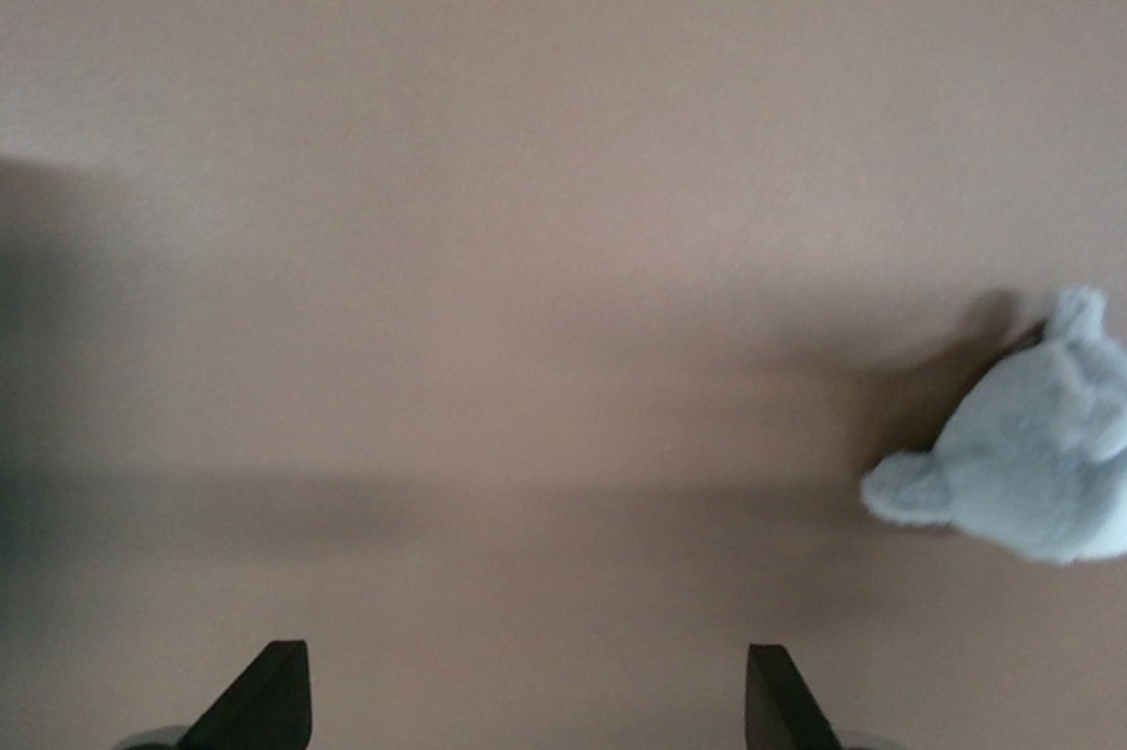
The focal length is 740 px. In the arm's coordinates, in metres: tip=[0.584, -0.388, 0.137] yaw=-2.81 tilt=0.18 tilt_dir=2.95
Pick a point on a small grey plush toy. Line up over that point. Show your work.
Small grey plush toy: pixel (1051, 463)
Where the gripper would land: (494, 501)
Offset right in the picture ≈ 0.205 m
Offset up in the picture ≈ 0.016 m
Picture right, in the arm's axes = (cos(yaw), sin(yaw)) = (cos(-2.81), sin(-2.81)) = (-0.946, -0.326)
Picture up, in the arm's axes = (-sin(yaw), cos(yaw)) = (0.326, -0.946)
Move = offset right · picture right + offset up · picture up = 0.205 · (-0.946, -0.326) + 0.016 · (0.326, -0.946) = (-0.189, -0.082) m
Target = tip + move = (0.584, -0.388) + (-0.189, -0.082) = (0.395, -0.470) m
Length of the move = √((-0.189)² + (-0.082)²) = 0.206 m
Already lined up (within 0.02 m)? 0.206 ≥ 0.02, so no
